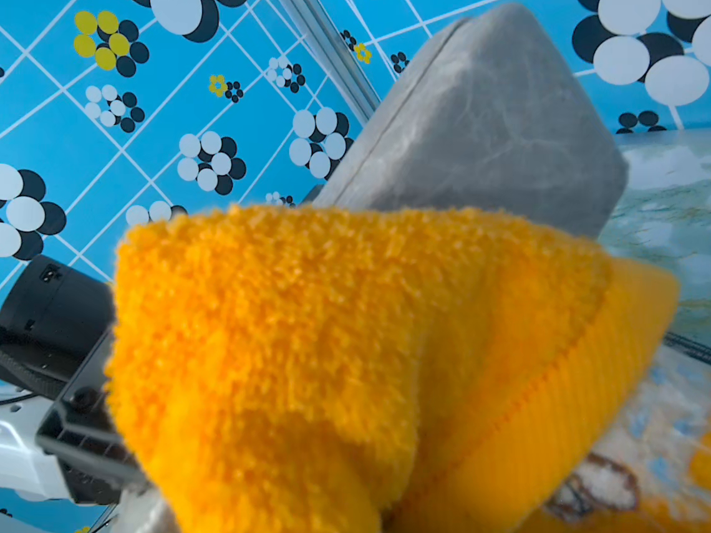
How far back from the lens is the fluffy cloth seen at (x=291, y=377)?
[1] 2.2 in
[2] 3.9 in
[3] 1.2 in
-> 1
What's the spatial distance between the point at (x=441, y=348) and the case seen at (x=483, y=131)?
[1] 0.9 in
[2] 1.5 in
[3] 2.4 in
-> 3
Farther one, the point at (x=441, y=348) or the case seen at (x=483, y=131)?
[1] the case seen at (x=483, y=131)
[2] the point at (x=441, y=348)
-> 1
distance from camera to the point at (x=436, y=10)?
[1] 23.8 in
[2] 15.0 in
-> 1
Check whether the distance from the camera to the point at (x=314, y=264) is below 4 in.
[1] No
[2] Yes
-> 2
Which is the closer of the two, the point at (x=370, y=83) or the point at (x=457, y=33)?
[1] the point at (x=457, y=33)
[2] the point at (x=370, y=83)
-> 1
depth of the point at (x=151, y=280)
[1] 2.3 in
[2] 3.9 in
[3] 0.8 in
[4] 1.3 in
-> 1
